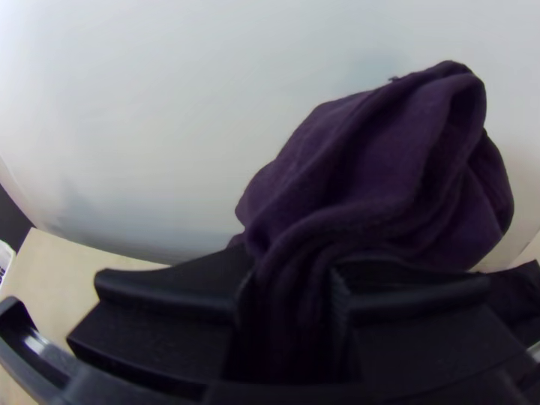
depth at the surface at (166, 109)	32.3 centimeters.
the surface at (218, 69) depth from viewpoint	26.8 centimeters.
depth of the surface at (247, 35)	23.3 centimeters.
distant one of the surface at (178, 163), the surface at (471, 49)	The surface at (178, 163).
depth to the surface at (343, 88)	25.9 centimeters.
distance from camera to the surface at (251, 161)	36.8 centimeters.
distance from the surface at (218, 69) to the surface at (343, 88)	14.7 centimeters.
